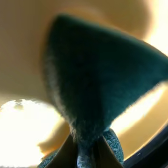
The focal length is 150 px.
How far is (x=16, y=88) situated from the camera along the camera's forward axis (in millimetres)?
86

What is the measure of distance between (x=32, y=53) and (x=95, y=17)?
1.55 inches

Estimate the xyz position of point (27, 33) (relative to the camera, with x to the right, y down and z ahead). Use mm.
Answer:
(-27, -24, 73)

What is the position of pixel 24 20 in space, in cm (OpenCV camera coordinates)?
(-2.7, -3.0, 7.0)

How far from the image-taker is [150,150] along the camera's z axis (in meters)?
0.21

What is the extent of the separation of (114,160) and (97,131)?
0.02 m

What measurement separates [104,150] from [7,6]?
0.08 meters

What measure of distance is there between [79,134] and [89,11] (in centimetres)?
6.5

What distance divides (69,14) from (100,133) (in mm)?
65

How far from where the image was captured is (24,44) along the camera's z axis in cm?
7.5

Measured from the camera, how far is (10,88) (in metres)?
0.09

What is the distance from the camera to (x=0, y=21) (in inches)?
2.65

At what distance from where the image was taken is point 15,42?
0.07 meters

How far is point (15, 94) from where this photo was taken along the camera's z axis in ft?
0.29

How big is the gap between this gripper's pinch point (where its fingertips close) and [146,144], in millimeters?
137

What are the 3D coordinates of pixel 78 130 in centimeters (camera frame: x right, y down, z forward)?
(-0.3, 2.5, 8.1)

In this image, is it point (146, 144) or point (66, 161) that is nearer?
point (66, 161)

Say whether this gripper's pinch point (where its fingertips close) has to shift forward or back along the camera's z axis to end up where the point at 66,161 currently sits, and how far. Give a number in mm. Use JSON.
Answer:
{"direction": "back", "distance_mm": 37}

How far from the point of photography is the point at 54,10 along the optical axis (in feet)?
0.24

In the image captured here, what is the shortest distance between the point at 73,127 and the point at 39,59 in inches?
1.63

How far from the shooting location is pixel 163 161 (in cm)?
21.7
